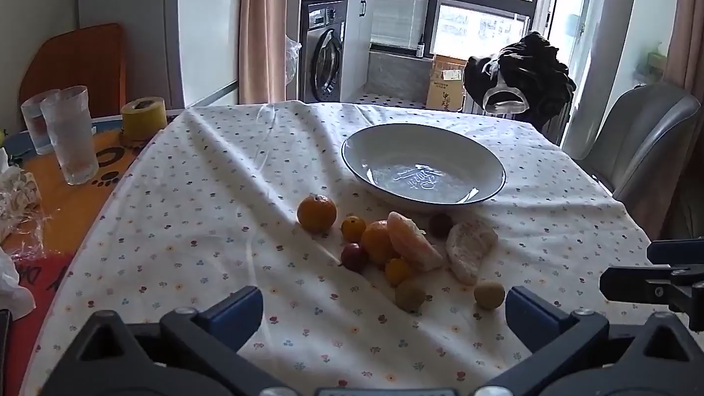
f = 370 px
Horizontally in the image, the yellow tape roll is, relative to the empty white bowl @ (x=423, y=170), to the left.
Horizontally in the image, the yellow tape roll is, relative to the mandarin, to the left.
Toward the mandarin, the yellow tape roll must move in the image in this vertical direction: down.
